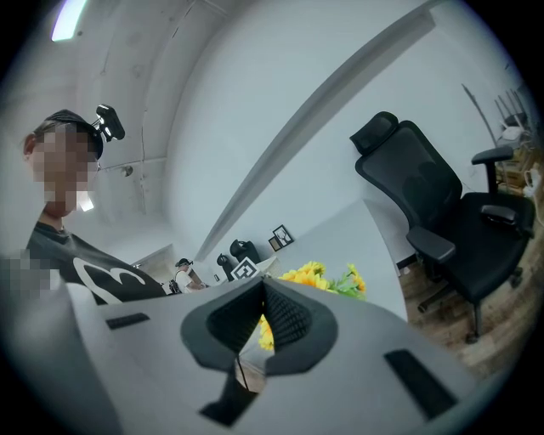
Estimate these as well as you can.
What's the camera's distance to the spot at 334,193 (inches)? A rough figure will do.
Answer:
35
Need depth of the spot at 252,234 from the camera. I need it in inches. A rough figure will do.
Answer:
57
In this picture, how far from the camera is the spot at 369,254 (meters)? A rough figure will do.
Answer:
0.32
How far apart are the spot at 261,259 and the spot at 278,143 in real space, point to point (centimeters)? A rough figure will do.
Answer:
128
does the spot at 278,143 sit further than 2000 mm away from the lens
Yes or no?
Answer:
No.
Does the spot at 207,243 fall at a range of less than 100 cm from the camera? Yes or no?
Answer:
No.
